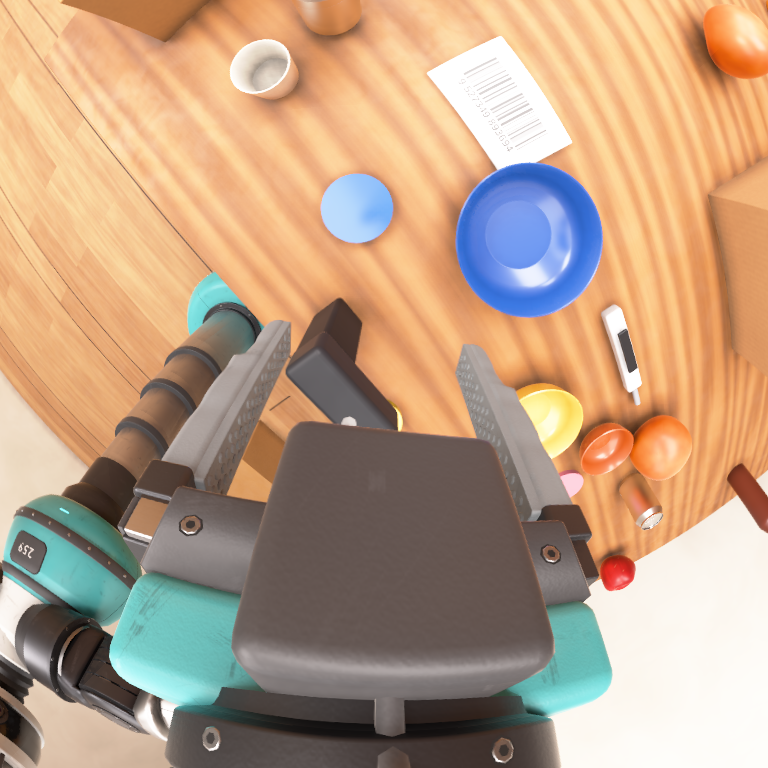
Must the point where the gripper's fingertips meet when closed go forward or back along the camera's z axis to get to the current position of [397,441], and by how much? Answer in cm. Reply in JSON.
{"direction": "back", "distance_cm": 11.9}

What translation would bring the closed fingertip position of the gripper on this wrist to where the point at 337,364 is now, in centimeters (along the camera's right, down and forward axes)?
(-3.9, -0.1, 16.3)

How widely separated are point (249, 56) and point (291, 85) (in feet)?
0.204

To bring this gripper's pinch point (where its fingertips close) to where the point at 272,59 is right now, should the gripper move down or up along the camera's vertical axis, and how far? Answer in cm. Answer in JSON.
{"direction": "up", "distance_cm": 35.6}

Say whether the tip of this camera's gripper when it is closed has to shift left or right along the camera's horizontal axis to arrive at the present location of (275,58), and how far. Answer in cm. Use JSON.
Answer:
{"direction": "left", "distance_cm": 12.1}

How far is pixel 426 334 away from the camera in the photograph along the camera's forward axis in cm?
47.4

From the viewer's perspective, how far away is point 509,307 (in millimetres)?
398

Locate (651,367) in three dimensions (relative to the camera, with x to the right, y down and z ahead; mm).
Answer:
(458, -28, 490)

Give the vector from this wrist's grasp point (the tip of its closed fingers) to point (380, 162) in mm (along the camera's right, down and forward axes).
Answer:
(0, -238, 189)

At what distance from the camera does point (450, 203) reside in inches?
15.01

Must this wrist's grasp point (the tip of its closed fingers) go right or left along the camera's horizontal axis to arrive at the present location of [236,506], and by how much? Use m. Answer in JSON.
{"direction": "left", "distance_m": 0.023}

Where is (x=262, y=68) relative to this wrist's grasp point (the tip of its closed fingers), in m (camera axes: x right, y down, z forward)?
(-0.137, -0.347, 0.113)

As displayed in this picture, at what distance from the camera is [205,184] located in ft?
1.191

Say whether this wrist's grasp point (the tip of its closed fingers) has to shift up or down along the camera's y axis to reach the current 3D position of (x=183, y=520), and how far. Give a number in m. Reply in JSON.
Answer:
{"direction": "down", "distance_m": 0.042}

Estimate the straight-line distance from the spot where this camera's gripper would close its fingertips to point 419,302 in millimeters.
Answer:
300

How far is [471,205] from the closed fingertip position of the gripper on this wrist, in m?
0.282

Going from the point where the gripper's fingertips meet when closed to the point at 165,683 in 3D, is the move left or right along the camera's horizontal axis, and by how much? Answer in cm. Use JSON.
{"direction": "left", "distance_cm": 2.6}

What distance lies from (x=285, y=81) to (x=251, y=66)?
0.064 meters

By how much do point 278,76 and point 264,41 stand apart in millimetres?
58

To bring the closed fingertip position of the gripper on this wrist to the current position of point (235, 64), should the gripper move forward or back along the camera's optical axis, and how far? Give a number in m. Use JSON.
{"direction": "forward", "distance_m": 0.076}
